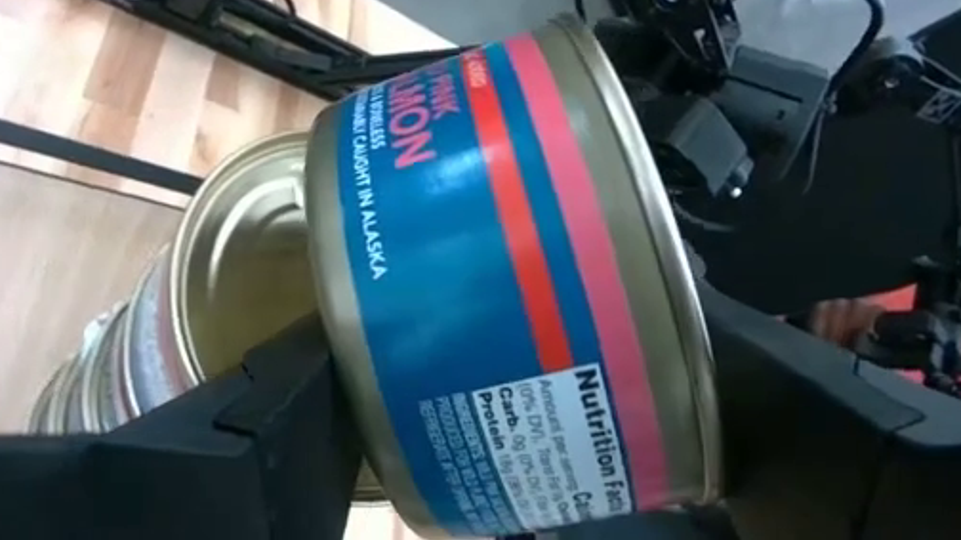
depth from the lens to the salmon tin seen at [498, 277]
around 0.075m

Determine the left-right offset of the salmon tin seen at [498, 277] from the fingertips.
left 0.006m

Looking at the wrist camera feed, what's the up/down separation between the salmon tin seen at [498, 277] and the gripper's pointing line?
up 0.022m

